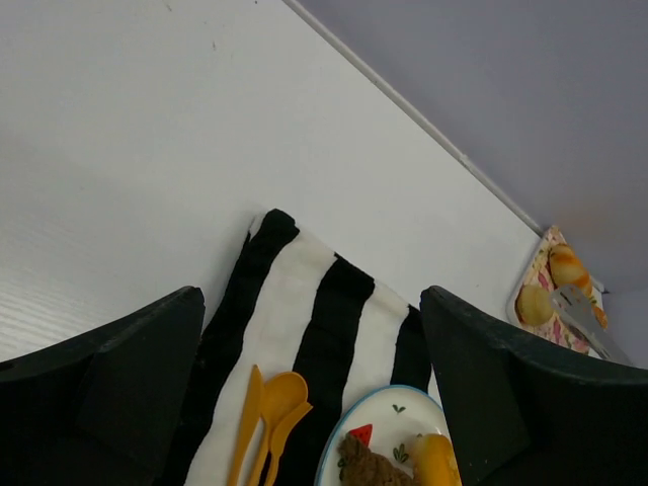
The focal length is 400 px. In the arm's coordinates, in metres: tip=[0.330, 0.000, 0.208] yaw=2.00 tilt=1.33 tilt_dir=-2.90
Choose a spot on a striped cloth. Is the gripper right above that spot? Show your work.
Striped cloth: pixel (300, 311)
Going straight down, the gripper lands at: (165, 348)
Gap right in the picture ≈ 0.116 m
Gap up in the picture ≈ 0.044 m
Picture right, in the arm's axes = (cos(yaw), sin(yaw)) = (cos(2.00), sin(2.00)) = (-0.416, 0.909)
Picture up, in the arm's axes = (-sin(yaw), cos(yaw)) = (-0.909, -0.416)
Move = gap right * picture right + gap up * picture up = 0.116 * (-0.416, 0.909) + 0.044 * (-0.909, -0.416) = (-0.088, 0.087) m
New position = tip + move = (0.330, 0.000) + (-0.088, 0.087) = (0.242, 0.087) m
Distance to move = sqrt((-0.088)^2 + 0.087^2) = 0.124 m
Lined up (within 0.02 m)? 0.124 >= 0.02, so no
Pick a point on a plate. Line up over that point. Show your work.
Plate: pixel (401, 412)
Going straight down, the gripper lands at: (165, 348)
Gap right in the picture ≈ 0.243 m
Gap up in the picture ≈ -0.046 m
Picture right, in the arm's axes = (cos(yaw), sin(yaw)) = (cos(2.00), sin(2.00)) = (-0.416, 0.909)
Picture up, in the arm's axes = (-sin(yaw), cos(yaw)) = (-0.909, -0.416)
Move = gap right * picture right + gap up * picture up = 0.243 * (-0.416, 0.909) + (-0.046) * (-0.909, -0.416) = (-0.059, 0.240) m
New position = tip + move = (0.330, 0.000) + (-0.059, 0.240) = (0.271, 0.240) m
Distance to move = sqrt((-0.059)^2 + 0.240^2) = 0.247 m
Lined up before moving (within 0.02 m)? 0.247 >= 0.02, so no
